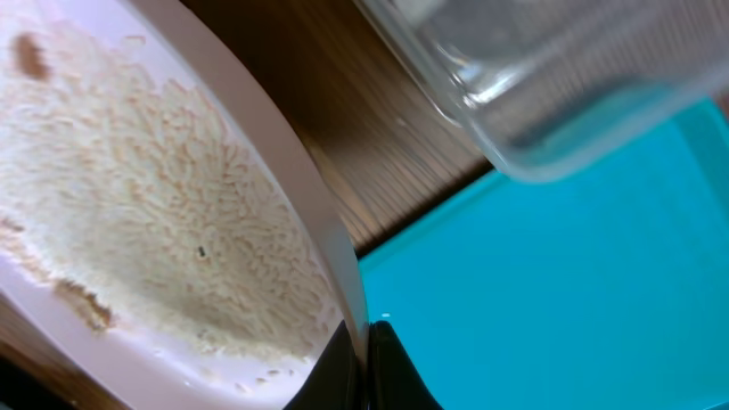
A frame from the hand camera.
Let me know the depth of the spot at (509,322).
Depth: 28 cm.

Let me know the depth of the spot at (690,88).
Depth: 20 cm.

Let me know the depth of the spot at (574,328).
Depth: 28 cm.

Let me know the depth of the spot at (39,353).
Depth: 33 cm.

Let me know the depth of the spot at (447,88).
Depth: 21 cm.

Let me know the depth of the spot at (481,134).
Depth: 22 cm.

